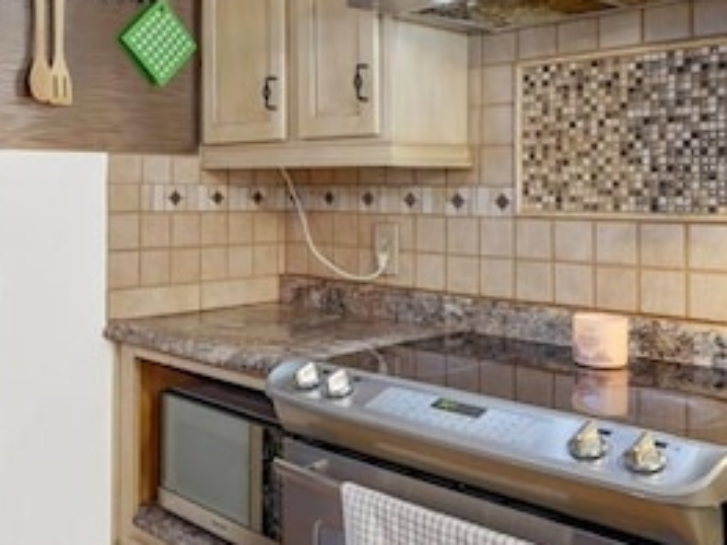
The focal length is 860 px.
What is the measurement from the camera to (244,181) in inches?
102

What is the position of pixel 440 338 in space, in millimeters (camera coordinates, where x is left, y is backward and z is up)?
(-183, -2160, -157)

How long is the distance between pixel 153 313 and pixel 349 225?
2.04ft

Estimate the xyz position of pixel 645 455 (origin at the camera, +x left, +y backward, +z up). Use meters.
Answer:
(-0.38, -1.25, -0.25)

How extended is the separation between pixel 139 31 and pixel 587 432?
157cm

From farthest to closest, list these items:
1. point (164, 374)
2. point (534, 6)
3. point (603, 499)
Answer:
1. point (164, 374)
2. point (534, 6)
3. point (603, 499)

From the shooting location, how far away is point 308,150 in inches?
84.3

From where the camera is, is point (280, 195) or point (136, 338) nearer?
point (136, 338)

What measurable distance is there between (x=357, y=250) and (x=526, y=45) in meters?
0.76

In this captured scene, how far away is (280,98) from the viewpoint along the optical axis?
7.17ft

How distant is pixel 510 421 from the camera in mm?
1433

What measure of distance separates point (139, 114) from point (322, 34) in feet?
1.89

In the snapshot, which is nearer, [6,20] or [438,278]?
[6,20]

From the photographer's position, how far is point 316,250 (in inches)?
103

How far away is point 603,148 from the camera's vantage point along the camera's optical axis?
199 cm

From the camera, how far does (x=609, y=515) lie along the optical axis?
4.27 feet

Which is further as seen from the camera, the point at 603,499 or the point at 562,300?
the point at 562,300

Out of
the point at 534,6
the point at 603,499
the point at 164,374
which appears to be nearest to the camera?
the point at 603,499

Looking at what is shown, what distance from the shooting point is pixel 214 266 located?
8.21 ft

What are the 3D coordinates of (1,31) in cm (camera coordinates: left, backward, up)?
(88, -196, 58)

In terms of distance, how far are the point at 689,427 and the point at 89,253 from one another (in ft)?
4.81

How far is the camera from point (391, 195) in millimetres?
2429

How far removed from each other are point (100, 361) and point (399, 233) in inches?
34.5
